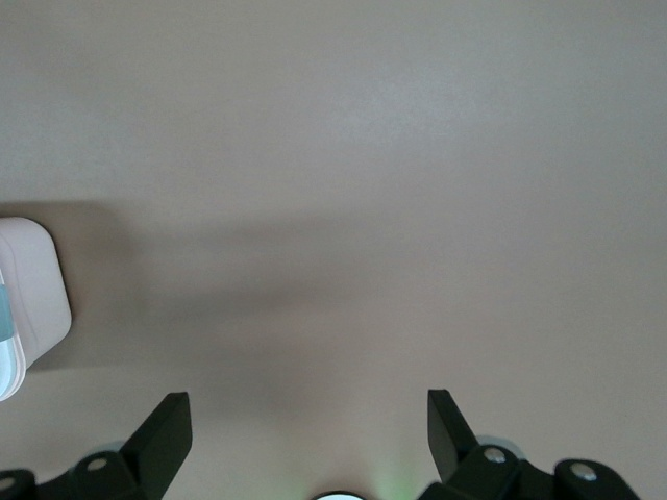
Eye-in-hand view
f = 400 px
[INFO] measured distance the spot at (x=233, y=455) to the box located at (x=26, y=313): 14.9 inches.
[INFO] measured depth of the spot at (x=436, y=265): 22.9 inches.
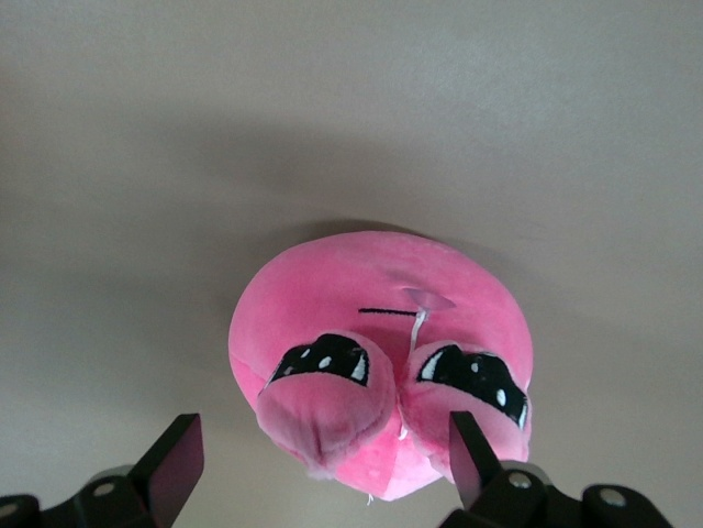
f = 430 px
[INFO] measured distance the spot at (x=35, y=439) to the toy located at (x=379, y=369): 16.0 inches.
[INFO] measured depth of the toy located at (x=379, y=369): 7.2 inches.
